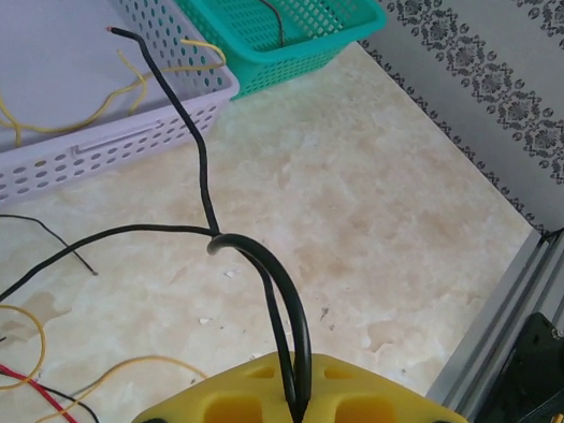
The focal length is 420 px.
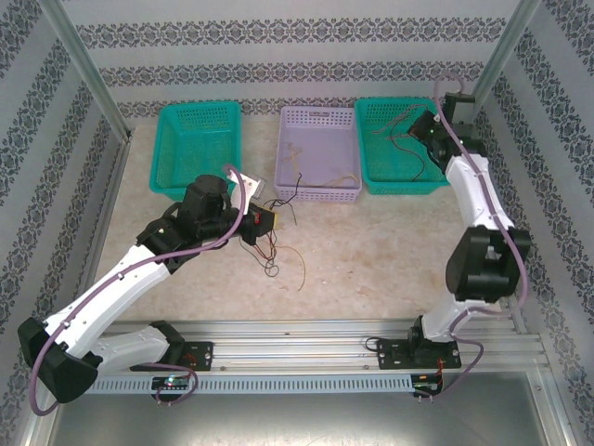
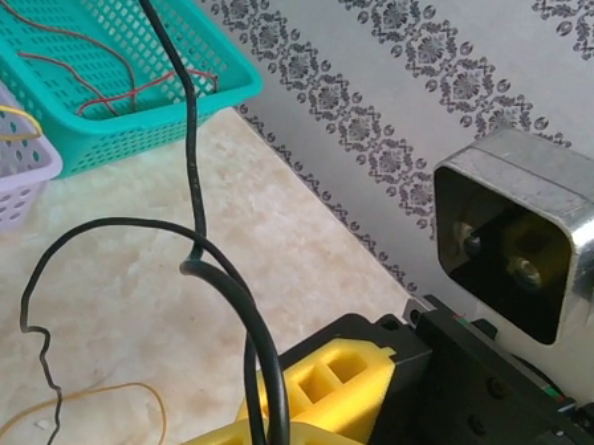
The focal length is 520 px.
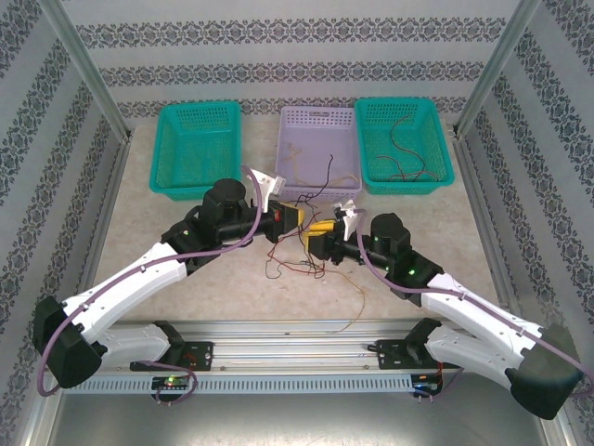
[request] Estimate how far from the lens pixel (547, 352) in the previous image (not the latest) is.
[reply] ~15.1 cm
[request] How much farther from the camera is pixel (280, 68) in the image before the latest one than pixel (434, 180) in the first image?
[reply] 14.6 cm
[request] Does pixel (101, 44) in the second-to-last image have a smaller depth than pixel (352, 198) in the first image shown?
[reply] no
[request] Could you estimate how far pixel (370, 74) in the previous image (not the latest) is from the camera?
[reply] ~67.6 cm
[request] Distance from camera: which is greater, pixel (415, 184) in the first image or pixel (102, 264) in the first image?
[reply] pixel (415, 184) in the first image
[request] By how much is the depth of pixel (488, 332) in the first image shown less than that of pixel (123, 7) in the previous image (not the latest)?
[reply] 12.0 cm
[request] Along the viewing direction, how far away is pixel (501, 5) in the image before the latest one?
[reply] ~58.3 cm
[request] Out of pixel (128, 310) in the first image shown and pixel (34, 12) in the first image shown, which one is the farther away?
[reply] pixel (34, 12) in the first image shown
